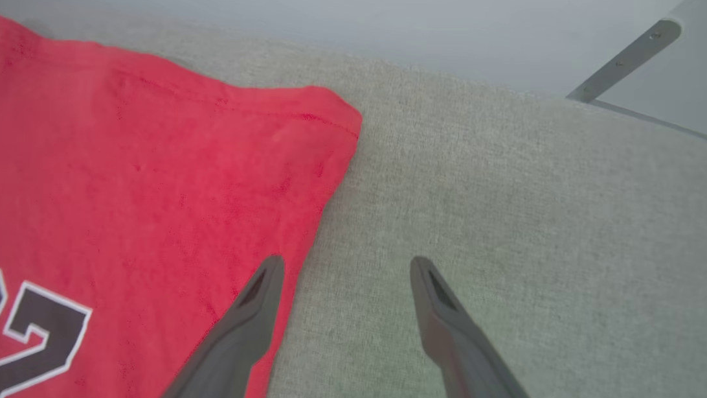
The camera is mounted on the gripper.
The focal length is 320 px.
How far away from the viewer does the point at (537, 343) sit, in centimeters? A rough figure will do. The camera is 16 cm from the point at (537, 343).
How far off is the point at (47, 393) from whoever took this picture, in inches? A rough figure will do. It's roughly 6 in from the lens.
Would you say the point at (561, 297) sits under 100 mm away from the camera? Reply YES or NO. NO
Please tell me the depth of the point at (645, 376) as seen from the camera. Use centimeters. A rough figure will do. Its depth is about 16 cm.
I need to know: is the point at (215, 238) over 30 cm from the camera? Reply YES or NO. NO
